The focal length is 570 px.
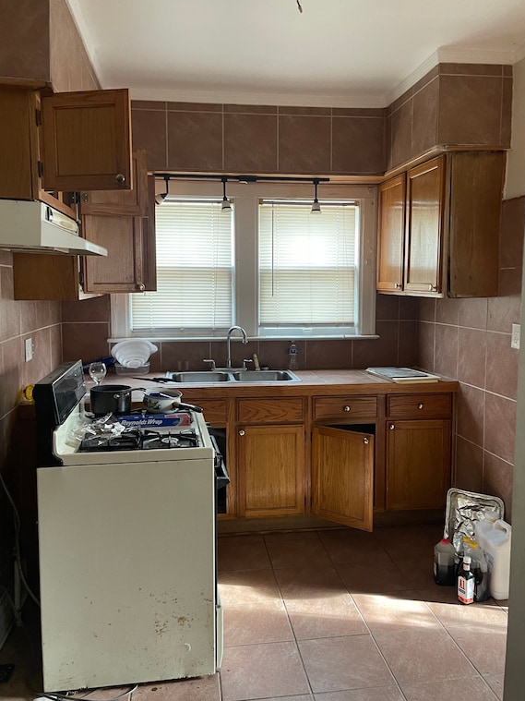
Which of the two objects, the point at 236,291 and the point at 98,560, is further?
the point at 236,291

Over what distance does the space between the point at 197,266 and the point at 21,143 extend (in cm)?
196

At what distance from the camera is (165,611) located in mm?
2124

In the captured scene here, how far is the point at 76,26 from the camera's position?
2439mm

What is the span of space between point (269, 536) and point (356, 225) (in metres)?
2.14

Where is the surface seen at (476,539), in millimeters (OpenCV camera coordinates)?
(1073, 947, 2862)

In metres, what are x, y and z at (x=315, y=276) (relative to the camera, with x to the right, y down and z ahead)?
(0.37, -0.52, 3.98)

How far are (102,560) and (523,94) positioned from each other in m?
2.92

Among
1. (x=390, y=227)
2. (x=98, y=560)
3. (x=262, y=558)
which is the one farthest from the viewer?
(x=390, y=227)

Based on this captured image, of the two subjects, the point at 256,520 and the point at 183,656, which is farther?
the point at 256,520

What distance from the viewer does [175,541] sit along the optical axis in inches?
83.2

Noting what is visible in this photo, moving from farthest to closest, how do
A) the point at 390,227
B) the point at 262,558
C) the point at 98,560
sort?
the point at 390,227 > the point at 262,558 > the point at 98,560

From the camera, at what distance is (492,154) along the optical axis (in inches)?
119

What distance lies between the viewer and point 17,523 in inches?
97.4

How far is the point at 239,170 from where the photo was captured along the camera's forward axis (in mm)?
3532

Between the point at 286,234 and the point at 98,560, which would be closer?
the point at 98,560

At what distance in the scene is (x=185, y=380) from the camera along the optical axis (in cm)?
371

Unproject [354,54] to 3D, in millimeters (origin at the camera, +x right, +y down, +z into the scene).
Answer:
(478, -1534, 2922)

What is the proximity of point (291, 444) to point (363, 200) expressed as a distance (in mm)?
1769

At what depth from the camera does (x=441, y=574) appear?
112 inches

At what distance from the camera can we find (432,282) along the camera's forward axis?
3.19 m

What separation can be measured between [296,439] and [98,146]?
2.01m

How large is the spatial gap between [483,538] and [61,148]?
2.55 m
